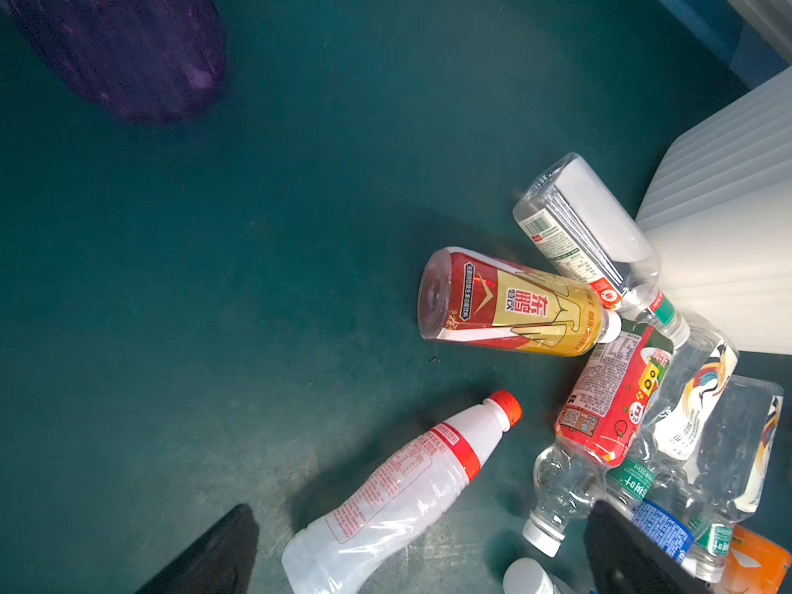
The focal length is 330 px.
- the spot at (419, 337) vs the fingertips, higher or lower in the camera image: higher
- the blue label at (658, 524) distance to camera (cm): 31.4
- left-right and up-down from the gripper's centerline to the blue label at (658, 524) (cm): right 22.8, then down 21.6
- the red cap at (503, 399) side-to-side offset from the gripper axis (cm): right 7.4
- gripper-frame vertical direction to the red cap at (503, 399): down
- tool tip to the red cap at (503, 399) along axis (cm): 16.4
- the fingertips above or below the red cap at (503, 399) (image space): below
